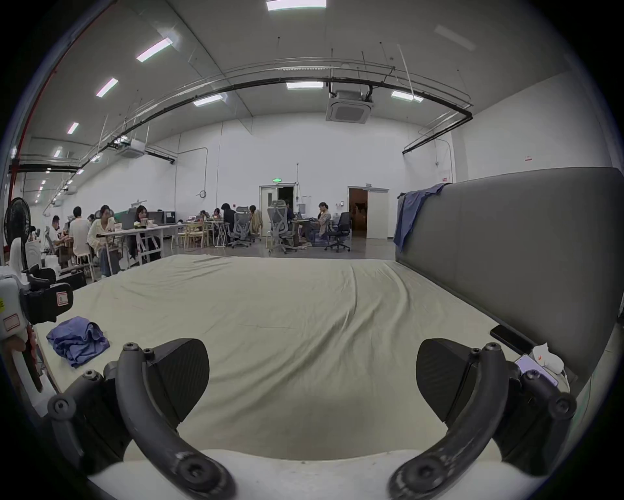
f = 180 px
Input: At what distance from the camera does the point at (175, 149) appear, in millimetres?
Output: 6573
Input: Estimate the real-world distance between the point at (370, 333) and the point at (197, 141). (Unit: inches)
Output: 383.6
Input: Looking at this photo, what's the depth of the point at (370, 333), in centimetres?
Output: 46.6
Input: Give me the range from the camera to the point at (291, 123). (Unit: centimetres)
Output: 643.1
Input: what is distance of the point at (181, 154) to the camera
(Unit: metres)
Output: 6.638
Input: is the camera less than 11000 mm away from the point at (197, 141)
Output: Yep
